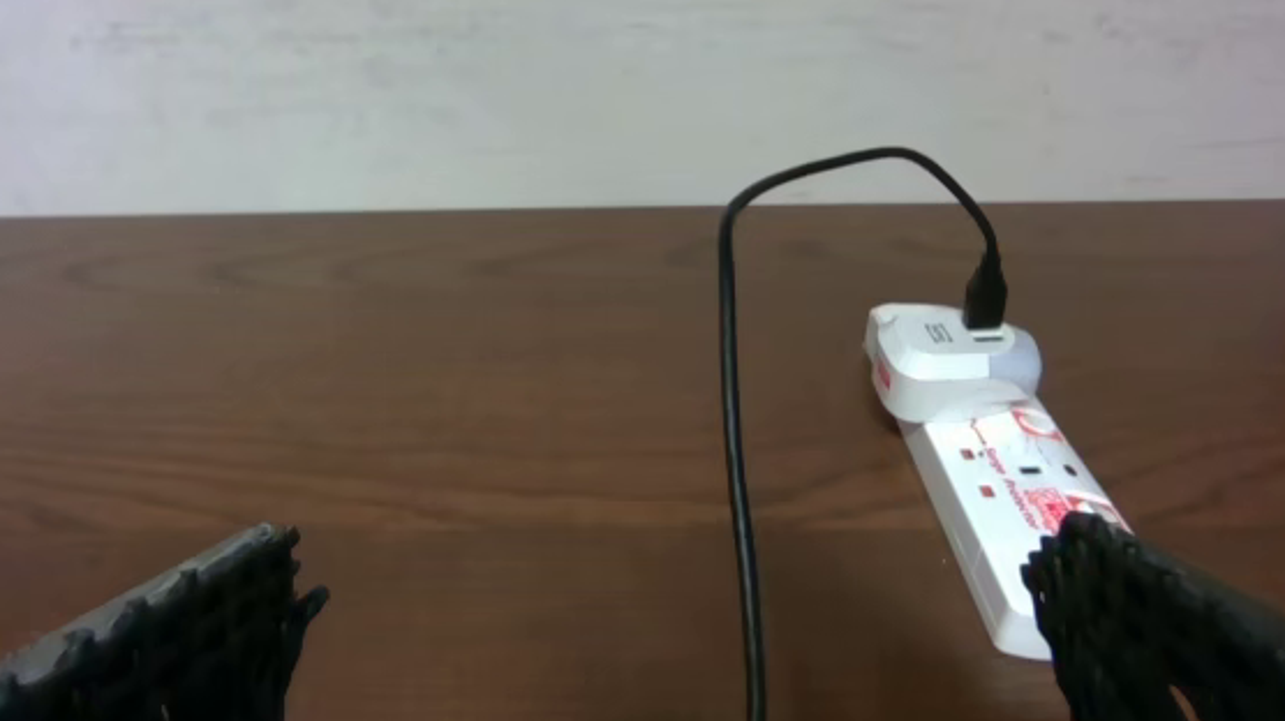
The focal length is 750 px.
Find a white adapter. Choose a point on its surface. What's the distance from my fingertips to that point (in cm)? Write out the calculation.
Where the fingertips would meet: at (650, 597), depth ≈ 9.5 cm
White adapter: at (1006, 474), depth ≈ 31.0 cm
Ahead = object depth − fingertip depth = 31.0 − 9.5 = 21.5 cm
Right of the fingertips ≈ 14.7 cm
Down from the fingertips ≈ 2.9 cm
Distance = √(ahead² + right² + down²) = √(21.5² + 14.7² + 2.9²) = 26.2 cm
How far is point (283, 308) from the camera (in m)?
0.507
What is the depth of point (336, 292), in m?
0.527
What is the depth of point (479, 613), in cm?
29.3
